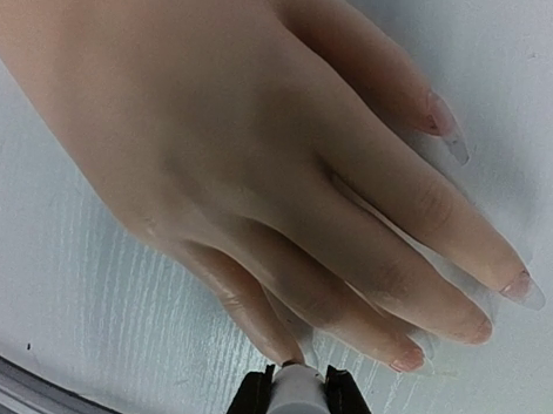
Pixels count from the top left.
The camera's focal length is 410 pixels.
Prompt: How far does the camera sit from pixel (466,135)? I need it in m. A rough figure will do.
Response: 0.12m

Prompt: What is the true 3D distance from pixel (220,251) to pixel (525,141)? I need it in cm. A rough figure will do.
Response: 10cm

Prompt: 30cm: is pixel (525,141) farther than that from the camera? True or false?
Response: False

